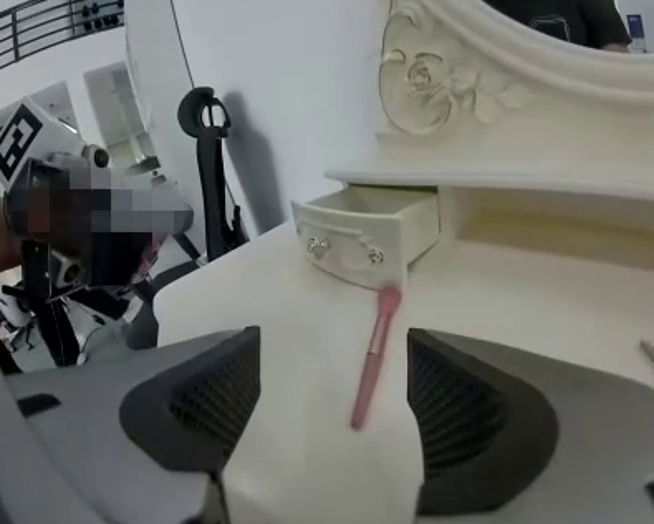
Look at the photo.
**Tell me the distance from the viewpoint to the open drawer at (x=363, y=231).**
roughly 0.220 meters

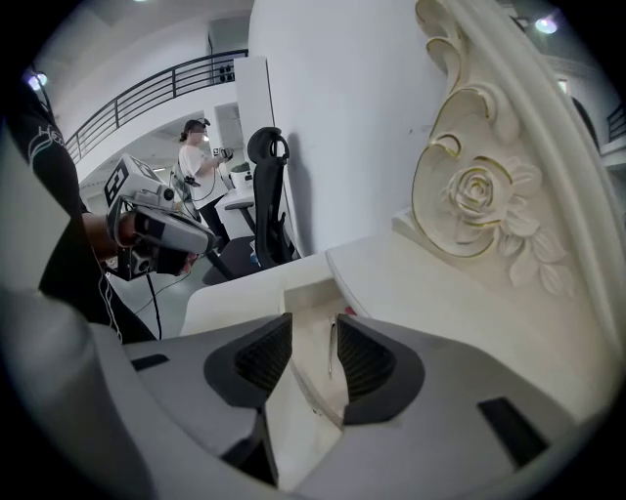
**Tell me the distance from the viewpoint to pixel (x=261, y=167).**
roughly 0.525 meters

